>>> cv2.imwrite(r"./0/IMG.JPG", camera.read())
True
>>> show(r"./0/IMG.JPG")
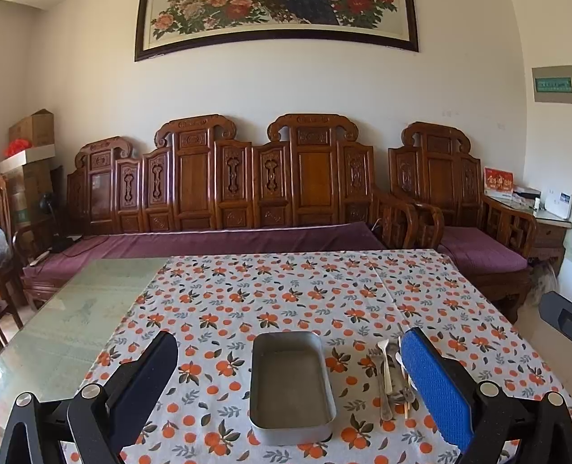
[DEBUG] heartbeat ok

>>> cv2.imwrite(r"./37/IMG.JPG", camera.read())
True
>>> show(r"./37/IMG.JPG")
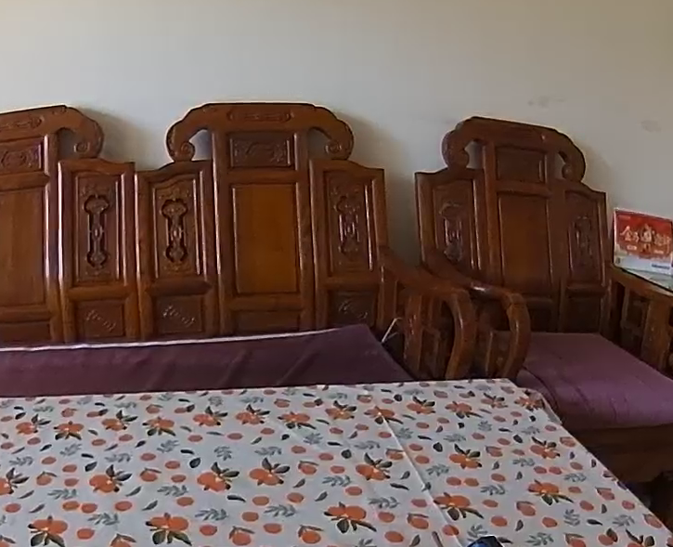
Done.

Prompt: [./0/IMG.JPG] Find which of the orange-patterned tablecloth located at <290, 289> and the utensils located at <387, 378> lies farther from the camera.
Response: orange-patterned tablecloth

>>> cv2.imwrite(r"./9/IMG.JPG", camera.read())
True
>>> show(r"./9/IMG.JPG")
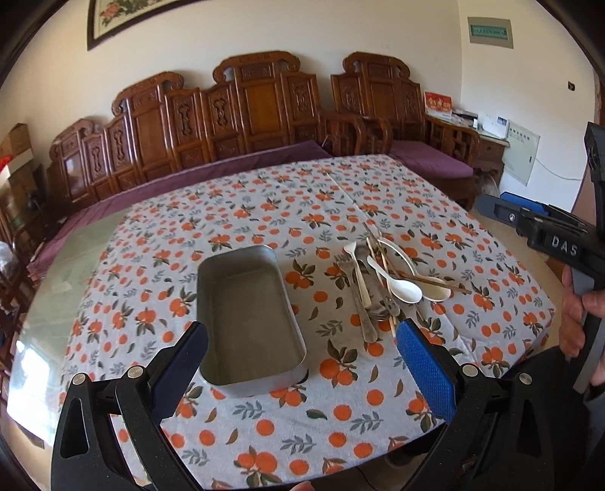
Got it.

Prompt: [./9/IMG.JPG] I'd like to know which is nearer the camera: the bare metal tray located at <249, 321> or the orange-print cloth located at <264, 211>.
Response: bare metal tray

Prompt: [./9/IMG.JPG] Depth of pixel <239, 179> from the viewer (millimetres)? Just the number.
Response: 699

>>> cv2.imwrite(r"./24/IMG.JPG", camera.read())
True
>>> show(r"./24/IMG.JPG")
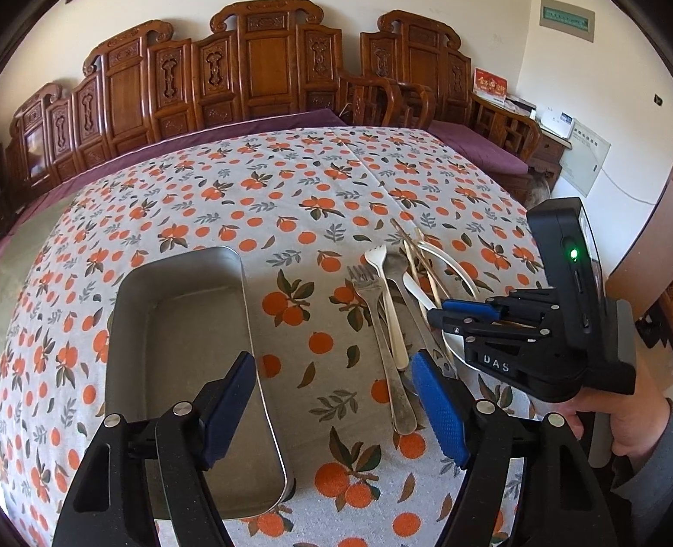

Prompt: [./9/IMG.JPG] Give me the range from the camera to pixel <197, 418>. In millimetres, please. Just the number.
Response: 214

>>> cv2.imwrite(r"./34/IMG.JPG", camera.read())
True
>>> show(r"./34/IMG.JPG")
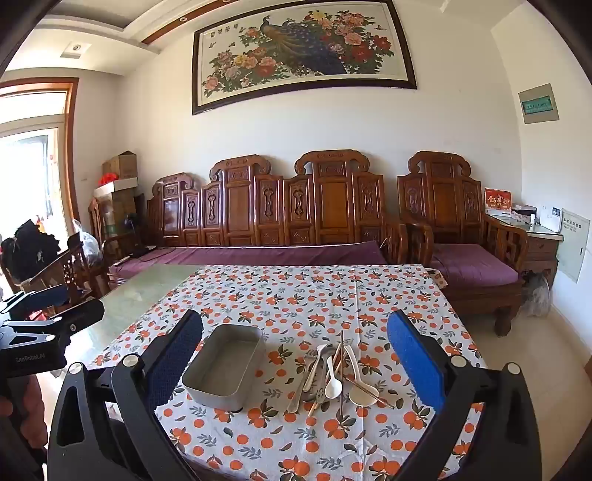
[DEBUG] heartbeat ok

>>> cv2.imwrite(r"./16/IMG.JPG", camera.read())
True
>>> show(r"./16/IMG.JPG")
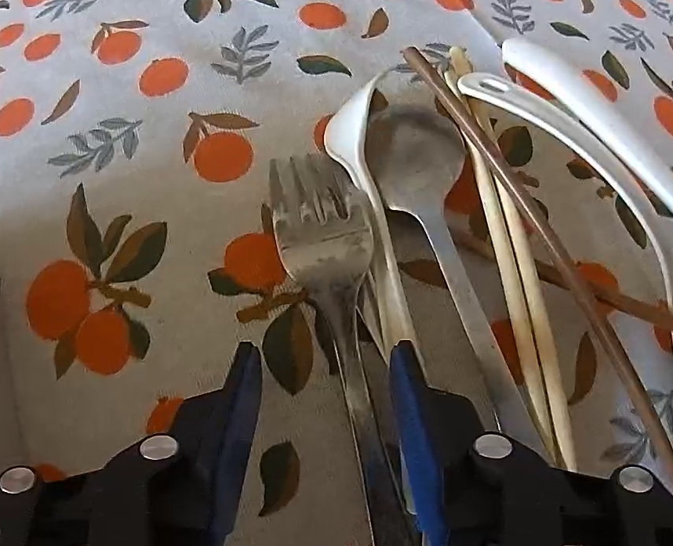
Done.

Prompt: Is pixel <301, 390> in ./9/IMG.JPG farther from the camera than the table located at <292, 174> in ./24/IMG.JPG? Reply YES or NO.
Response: NO

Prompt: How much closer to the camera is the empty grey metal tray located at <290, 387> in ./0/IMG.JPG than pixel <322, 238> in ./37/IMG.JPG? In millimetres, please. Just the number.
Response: 1192

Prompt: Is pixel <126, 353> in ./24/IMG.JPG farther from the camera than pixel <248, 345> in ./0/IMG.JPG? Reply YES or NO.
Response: NO

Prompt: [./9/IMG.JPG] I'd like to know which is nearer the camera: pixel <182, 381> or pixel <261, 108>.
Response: pixel <182, 381>

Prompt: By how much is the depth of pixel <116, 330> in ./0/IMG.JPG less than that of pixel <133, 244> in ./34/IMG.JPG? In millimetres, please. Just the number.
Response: 1171

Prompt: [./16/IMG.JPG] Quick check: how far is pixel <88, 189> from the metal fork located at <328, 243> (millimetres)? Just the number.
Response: 90

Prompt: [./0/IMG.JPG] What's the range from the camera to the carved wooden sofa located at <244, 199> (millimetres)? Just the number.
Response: 1571

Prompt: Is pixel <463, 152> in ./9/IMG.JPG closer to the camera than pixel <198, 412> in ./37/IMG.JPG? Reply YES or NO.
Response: NO

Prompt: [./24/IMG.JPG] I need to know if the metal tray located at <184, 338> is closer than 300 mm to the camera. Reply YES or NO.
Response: YES

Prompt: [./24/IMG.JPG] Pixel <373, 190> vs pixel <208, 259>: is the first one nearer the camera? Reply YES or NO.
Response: NO

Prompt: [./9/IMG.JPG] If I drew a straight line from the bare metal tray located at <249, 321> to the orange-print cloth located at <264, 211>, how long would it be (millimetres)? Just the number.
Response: 299

